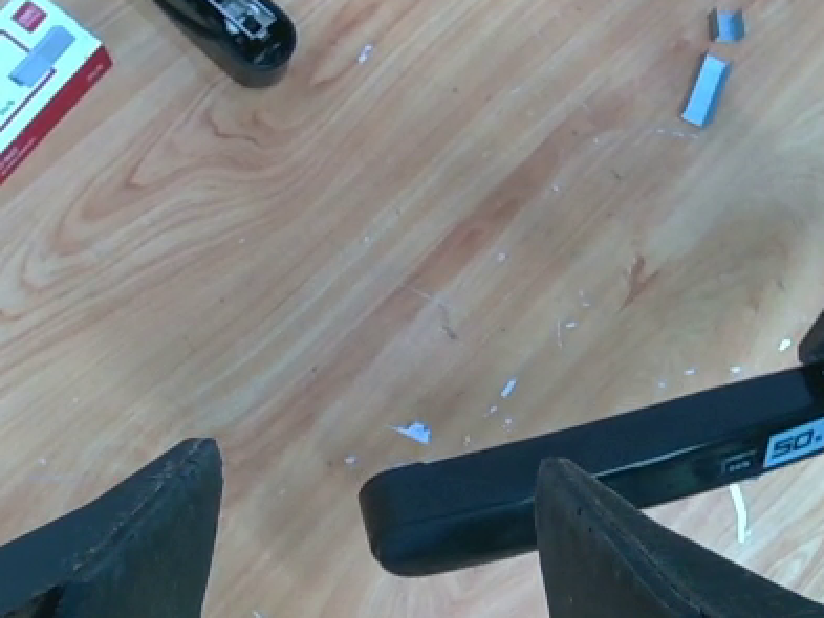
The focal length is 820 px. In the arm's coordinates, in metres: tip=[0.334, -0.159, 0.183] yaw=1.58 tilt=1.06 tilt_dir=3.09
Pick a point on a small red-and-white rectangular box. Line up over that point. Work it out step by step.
Small red-and-white rectangular box: at (32, 63)
Spot straight below the gripper: (329, 493)
Error right in the picture ≈ -0.121 m
Error up in the picture ≈ 0.156 m
Picture right, in the arm's axes = (cos(yaw), sin(yaw)) = (cos(1.58), sin(1.58)) = (-0.009, 1.000)
Picture up, in the arm's axes = (-sin(yaw), cos(yaw)) = (-1.000, -0.009)
Move = error right · picture right + error up · picture up = -0.121 · (-0.009, 1.000) + 0.156 · (-1.000, -0.009) = (-0.155, -0.122) m
Goal = tip + move = (0.334, -0.159) + (-0.155, -0.122) = (0.179, -0.281) m
Distance to move = √((-0.155)² + (-0.122)²) = 0.197 m
Already lined up (within 0.02 m)? 0.197 ≥ 0.02, so no
